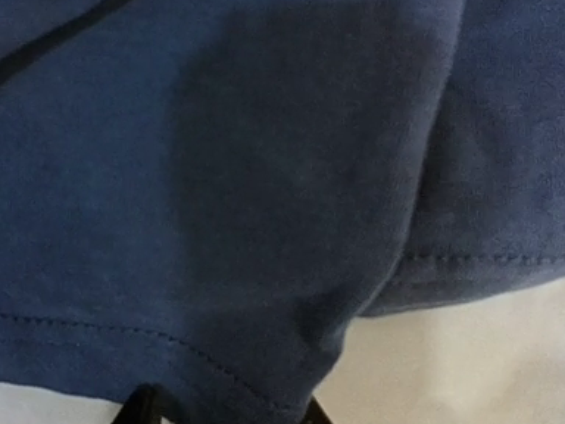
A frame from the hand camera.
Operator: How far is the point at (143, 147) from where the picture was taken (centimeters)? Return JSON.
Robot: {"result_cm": 7.8}
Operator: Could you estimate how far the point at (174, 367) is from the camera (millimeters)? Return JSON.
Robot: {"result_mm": 91}
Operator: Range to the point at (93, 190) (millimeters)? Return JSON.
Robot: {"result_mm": 80}
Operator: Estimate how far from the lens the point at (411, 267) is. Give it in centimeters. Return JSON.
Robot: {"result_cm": 8.3}
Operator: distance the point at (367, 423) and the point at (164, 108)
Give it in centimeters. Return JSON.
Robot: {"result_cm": 7.9}
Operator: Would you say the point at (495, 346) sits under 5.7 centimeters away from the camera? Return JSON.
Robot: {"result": false}
